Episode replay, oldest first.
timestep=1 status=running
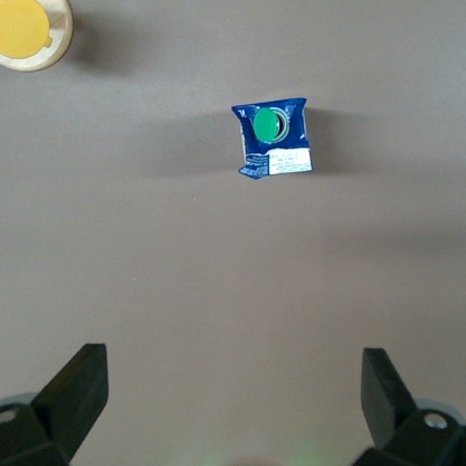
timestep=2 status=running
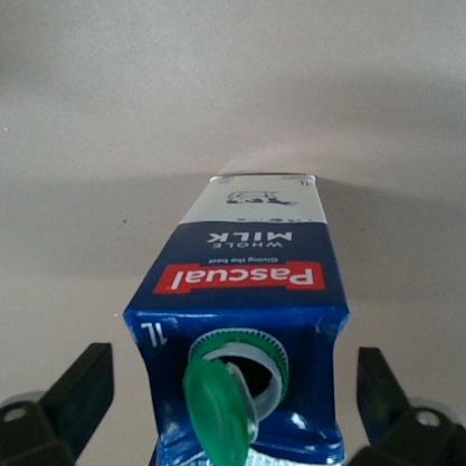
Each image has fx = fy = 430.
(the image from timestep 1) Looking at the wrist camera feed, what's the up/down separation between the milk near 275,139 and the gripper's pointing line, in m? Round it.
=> Up: 0.10 metres
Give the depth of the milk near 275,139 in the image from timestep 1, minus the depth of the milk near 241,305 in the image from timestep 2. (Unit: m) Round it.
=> 0.26 metres
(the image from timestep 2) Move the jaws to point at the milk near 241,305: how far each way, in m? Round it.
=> Right: 0.00 metres; up: 0.04 metres
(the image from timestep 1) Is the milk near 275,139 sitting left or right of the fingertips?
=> Right
